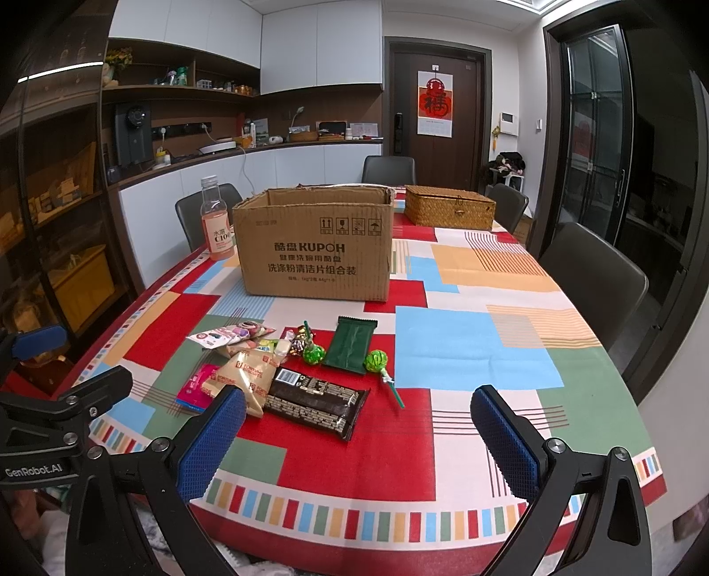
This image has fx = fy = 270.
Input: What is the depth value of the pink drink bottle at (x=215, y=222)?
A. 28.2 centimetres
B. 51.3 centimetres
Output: B
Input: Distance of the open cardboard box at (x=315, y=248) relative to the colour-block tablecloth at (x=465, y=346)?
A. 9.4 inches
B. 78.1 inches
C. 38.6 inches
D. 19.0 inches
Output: A
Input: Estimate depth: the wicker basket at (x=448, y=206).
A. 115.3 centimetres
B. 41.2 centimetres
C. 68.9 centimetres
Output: C
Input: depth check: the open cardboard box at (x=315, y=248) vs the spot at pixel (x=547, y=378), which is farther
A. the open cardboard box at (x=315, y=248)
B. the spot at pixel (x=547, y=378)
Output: A
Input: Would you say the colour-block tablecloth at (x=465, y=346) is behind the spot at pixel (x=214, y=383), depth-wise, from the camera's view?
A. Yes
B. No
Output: A
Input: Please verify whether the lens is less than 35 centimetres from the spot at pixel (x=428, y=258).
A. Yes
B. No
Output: B
